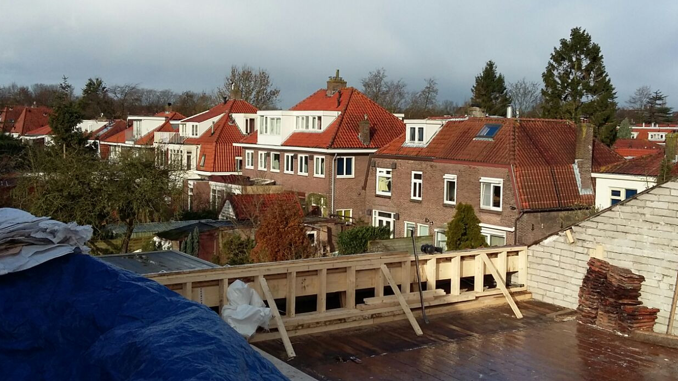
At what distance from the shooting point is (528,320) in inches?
452

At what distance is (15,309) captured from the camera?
544cm

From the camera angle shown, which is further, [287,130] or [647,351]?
[287,130]

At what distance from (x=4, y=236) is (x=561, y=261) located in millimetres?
9606

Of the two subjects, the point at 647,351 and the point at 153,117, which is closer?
the point at 647,351

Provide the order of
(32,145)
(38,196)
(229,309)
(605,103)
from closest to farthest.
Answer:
(229,309) → (38,196) → (32,145) → (605,103)

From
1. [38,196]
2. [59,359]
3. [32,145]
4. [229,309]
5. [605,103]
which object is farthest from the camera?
[605,103]

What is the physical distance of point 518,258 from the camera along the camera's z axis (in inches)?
510

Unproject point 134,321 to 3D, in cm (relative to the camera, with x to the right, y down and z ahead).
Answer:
(-159, 102, 522)

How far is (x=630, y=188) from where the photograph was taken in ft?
81.8

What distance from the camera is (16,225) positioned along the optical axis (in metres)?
5.88

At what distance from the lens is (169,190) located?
82.3 ft

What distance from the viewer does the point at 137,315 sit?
5.29m

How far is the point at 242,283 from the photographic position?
9.68 m

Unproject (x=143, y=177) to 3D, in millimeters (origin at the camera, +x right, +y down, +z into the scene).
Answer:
(-7071, -476, 24133)

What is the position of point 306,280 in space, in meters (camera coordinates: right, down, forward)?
(-0.52, 1.44, 10.59)

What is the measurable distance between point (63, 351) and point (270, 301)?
4734 millimetres

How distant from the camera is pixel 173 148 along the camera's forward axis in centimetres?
4496

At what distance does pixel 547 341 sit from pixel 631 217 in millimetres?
2615

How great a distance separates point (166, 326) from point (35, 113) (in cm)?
7189

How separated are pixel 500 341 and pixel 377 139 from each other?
2638cm

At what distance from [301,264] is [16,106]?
75058mm
